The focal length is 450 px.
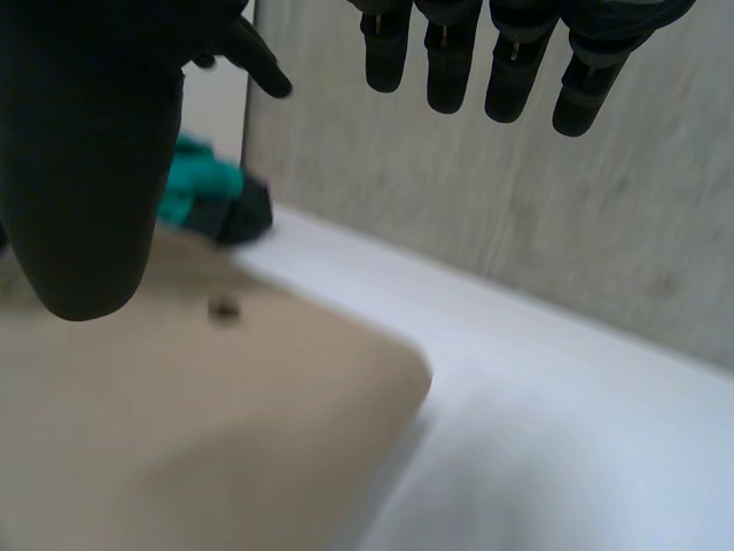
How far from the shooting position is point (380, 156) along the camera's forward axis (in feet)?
2.395

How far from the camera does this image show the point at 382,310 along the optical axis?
0.461 meters

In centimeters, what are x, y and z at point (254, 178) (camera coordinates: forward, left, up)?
(65.5, 15.8, 13.5)

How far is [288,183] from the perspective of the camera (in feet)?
2.876

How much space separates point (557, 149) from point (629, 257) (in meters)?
0.155

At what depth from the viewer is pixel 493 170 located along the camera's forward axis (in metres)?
0.613

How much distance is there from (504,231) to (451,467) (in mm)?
420

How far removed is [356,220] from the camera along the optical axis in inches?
30.76

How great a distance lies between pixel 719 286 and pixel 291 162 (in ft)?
2.241

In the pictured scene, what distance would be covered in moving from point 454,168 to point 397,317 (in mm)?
296

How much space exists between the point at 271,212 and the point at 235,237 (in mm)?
109

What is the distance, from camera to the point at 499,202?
2.012 feet

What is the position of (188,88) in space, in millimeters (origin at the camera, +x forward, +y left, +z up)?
(837, 325, 340)

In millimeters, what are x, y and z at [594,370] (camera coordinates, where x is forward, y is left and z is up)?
(417, -215, -91)

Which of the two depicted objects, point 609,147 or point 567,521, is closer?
point 567,521

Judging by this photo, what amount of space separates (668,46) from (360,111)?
0.423 metres

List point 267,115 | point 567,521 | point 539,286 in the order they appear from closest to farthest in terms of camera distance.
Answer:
point 567,521, point 539,286, point 267,115

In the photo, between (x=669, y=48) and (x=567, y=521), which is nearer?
(x=567, y=521)

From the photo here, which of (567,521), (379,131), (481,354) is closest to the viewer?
(567,521)

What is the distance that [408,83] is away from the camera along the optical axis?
0.675 metres

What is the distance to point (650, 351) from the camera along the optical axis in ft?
1.625

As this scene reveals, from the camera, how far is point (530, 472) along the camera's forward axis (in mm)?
264

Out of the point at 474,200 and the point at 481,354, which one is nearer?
the point at 481,354
